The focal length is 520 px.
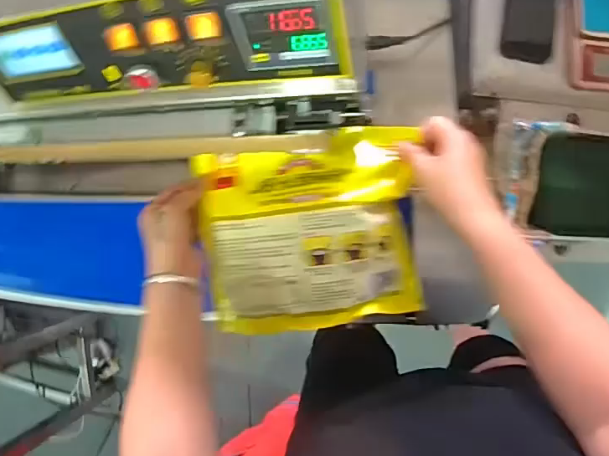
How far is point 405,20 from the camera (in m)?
0.680

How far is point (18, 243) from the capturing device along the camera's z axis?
970 mm

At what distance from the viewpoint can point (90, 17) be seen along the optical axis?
0.386 meters

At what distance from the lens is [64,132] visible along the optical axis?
1.807 feet

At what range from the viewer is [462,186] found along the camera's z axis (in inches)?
17.90

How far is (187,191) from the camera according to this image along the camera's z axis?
0.565 metres

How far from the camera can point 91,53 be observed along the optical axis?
422 mm

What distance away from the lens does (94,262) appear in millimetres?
987
